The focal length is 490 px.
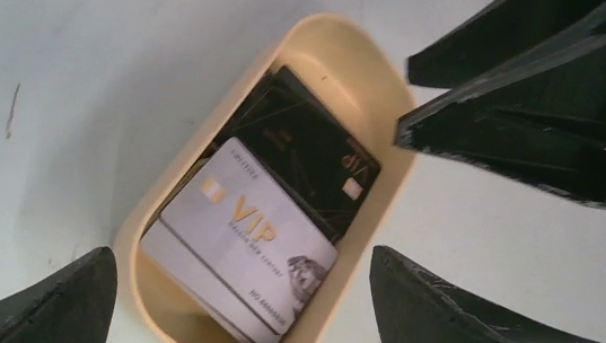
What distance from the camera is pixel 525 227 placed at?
1.319 feet

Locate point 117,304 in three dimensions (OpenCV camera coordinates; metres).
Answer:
(-0.087, 0.062, 0.215)

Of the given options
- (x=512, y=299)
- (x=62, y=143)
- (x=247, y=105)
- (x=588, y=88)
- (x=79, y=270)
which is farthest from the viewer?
(x=512, y=299)

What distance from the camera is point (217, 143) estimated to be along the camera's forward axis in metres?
0.232

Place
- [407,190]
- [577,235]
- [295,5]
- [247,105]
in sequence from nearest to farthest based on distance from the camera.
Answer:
[247,105], [295,5], [407,190], [577,235]

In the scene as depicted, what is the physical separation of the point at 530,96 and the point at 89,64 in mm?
189

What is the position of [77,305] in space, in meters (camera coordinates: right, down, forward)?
(-0.053, 0.031, 0.107)

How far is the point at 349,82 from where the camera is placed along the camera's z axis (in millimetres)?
300

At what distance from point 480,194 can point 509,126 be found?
0.637ft

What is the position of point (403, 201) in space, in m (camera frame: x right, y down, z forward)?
(0.065, 0.020, 0.330)

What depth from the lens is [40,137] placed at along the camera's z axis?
20.7 cm

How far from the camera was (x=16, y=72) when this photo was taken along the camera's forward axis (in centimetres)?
20.5

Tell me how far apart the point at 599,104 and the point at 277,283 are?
149mm

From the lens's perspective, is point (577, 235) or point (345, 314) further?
point (577, 235)

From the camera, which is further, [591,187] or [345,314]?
[345,314]

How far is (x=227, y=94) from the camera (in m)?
0.261

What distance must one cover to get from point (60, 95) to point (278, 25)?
13.4 centimetres

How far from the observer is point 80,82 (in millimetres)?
221

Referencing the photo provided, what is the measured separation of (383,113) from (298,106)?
6.2 centimetres

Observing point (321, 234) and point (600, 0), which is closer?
point (600, 0)

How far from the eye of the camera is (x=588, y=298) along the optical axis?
0.439 metres

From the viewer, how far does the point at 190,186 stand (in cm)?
21.7

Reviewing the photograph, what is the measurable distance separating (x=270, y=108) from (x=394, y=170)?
8.2 cm
